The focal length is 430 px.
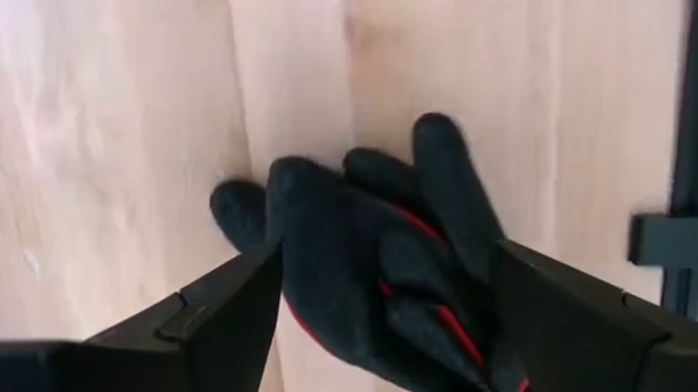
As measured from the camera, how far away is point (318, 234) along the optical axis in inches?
5.76

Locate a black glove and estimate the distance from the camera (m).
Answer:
(386, 263), 0.155 m

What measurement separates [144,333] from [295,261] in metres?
0.082

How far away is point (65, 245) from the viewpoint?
7.49 inches

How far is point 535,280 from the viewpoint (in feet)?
0.277

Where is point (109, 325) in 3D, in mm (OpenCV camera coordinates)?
(-113, 61, 201)

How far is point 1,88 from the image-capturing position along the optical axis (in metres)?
0.173

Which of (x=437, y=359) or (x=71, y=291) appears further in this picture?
(x=71, y=291)

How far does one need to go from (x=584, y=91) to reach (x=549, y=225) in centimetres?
6.5

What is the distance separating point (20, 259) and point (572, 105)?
0.259 m

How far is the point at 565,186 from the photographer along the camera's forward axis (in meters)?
0.202

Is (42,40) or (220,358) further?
(42,40)

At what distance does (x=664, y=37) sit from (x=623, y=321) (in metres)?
0.185

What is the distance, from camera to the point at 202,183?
0.619 ft

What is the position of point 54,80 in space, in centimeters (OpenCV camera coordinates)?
(-12.1, -4.8, 17.4)

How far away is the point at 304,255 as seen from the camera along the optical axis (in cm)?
14.5

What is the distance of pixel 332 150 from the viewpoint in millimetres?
189
